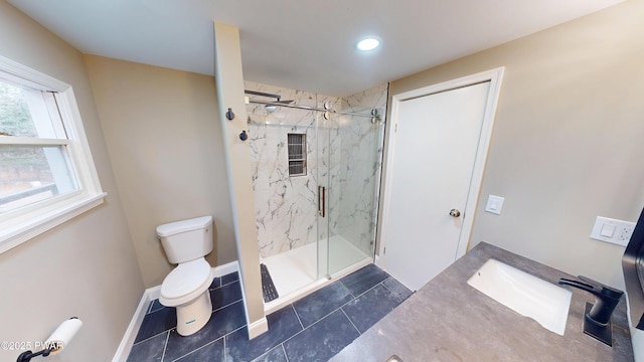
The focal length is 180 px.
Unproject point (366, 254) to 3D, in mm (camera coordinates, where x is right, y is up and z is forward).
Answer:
(617, -1019, 2494)

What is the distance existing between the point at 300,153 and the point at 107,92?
1.79 meters

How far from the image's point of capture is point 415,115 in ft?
5.75

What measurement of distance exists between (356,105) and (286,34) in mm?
1479

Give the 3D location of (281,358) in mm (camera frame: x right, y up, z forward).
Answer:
(-306, -1334, 1360)

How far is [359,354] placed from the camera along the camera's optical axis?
2.19 feet

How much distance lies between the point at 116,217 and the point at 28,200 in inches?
26.2

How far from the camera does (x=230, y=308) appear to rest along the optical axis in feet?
5.80

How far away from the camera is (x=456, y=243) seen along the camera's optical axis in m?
1.58

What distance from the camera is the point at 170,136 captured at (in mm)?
1696

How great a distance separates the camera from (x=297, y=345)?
145cm

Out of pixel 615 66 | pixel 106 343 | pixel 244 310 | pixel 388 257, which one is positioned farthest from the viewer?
pixel 388 257

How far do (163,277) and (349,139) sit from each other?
105 inches

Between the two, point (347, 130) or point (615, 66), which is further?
point (347, 130)

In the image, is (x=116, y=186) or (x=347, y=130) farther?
(x=347, y=130)

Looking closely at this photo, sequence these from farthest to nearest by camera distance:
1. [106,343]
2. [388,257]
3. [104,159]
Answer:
[388,257] > [104,159] > [106,343]

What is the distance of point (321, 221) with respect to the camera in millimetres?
2510

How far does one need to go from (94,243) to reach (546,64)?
120 inches

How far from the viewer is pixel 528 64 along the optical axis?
1.12 metres

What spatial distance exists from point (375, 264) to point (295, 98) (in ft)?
7.81

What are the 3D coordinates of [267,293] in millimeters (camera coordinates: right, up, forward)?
(-585, -1197, 1932)

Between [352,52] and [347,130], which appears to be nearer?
[352,52]

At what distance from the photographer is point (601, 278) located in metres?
0.99
